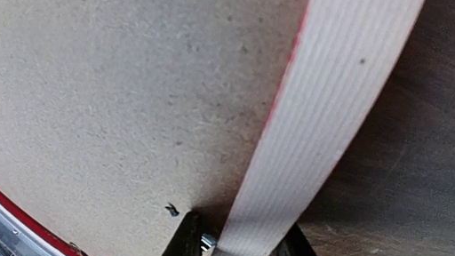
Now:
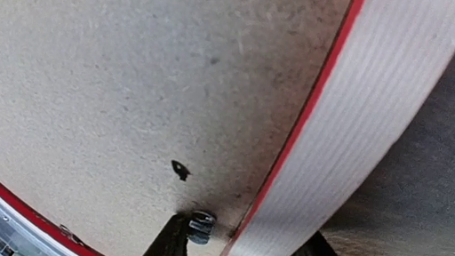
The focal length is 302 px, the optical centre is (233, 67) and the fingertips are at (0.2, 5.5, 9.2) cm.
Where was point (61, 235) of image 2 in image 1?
[70, 250]
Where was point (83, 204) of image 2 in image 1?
[90, 227]
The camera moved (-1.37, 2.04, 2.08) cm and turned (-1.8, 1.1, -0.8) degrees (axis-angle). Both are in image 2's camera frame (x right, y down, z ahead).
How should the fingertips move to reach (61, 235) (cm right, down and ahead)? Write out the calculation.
Match in image 1: (70, 250)
Lens distortion: too large to triangulate
Depth by eye: about 17.3 cm
Right of the camera: about -12.6 cm
Down from the camera: about 12.3 cm
From the fingertips = (right, down, depth) - fingertips = (-12.6, 12.3, 17.3) - (0.2, 5.5, 9.2) = (-12.8, 6.8, 8.1) cm
Between the fingers? no
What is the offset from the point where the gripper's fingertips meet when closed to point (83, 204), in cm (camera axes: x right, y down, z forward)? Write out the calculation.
Match in image 1: (90, 227)
Lens distortion: too large to triangulate
Depth by eye: about 12.8 cm
Right of the camera: about -7.6 cm
Down from the camera: about 6.9 cm
From the fingertips = (right, down, depth) - fingertips = (-7.6, 6.9, 12.8) - (0.2, 5.5, 9.2) = (-7.8, 1.4, 3.6) cm
Between the fingers? no
